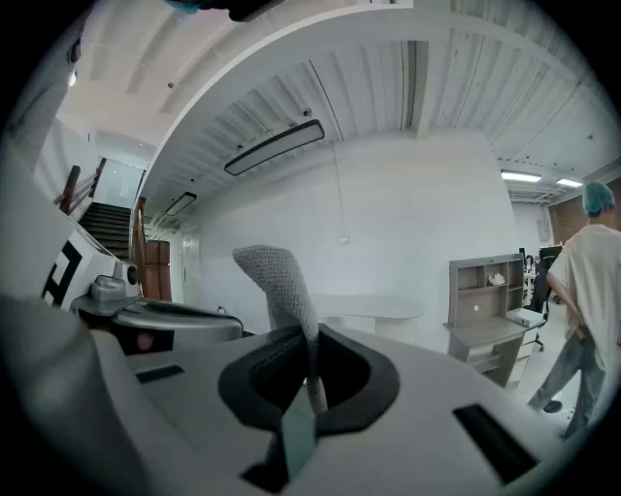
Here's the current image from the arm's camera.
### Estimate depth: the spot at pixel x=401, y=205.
1308 mm.

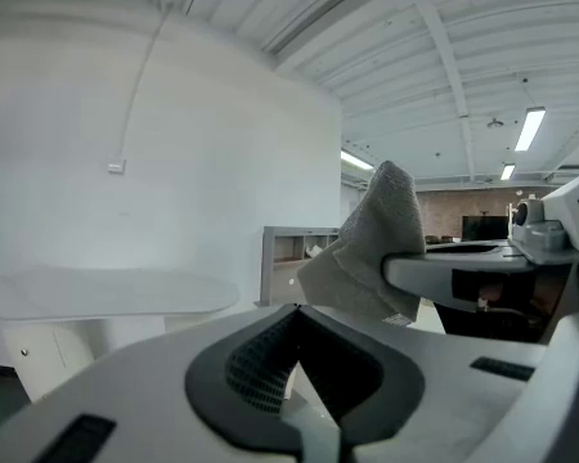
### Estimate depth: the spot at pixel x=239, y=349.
68 mm.

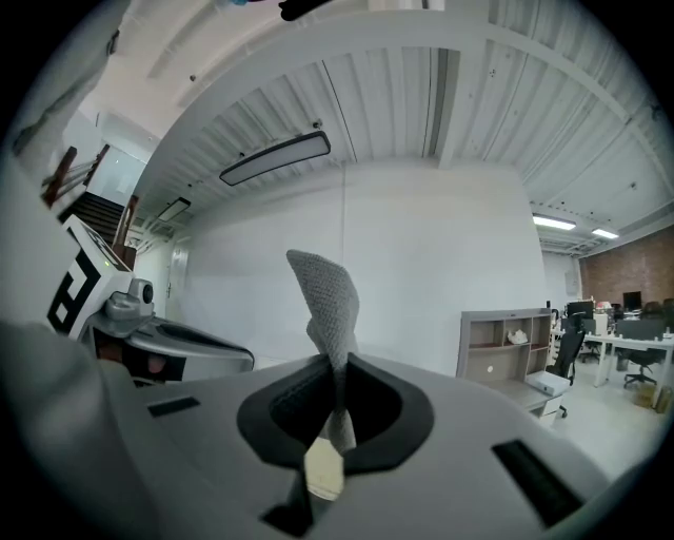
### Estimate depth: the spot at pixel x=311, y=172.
1753 mm.

